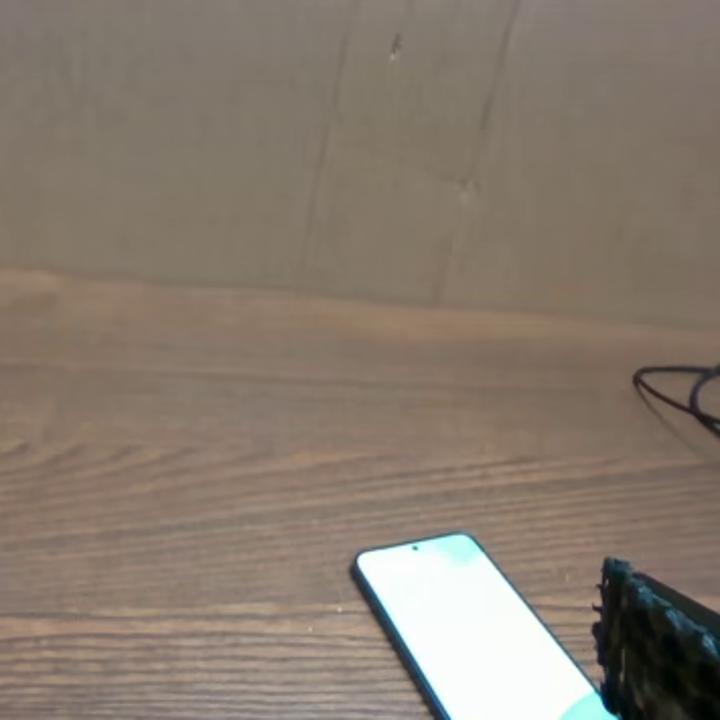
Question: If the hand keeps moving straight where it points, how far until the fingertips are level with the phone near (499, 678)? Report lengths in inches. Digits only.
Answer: 5.0

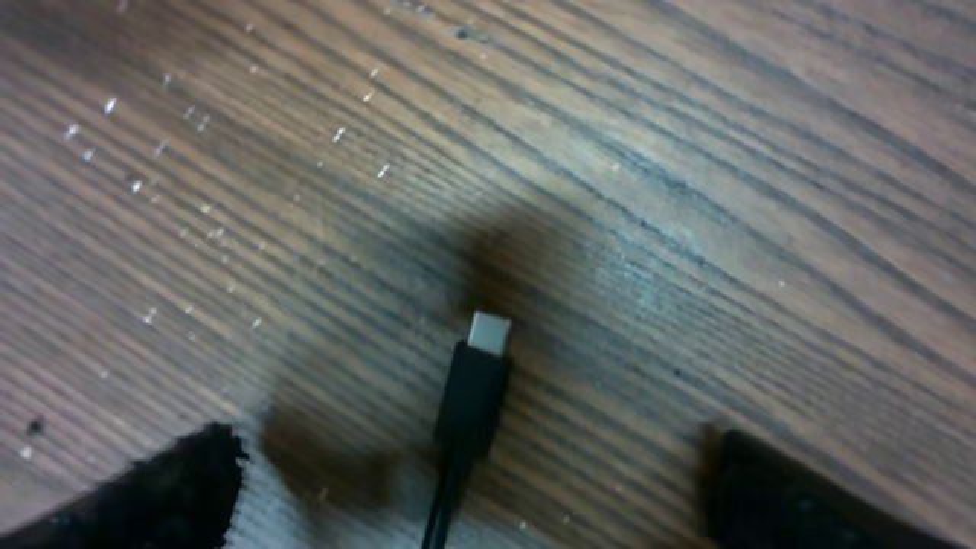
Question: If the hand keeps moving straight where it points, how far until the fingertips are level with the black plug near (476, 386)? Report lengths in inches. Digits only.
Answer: 0.3

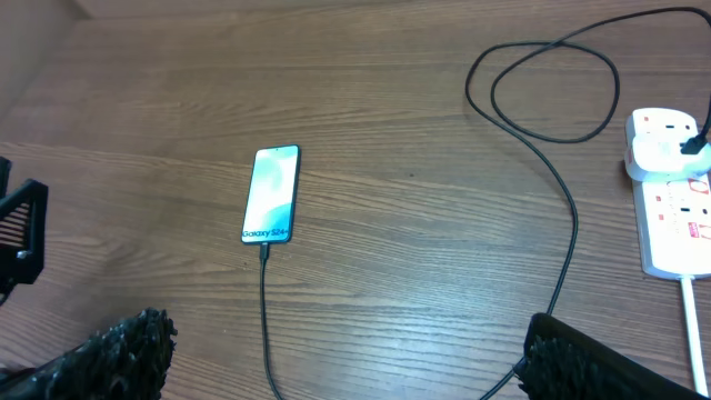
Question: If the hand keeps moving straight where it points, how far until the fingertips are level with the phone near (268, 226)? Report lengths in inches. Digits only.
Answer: 14.8

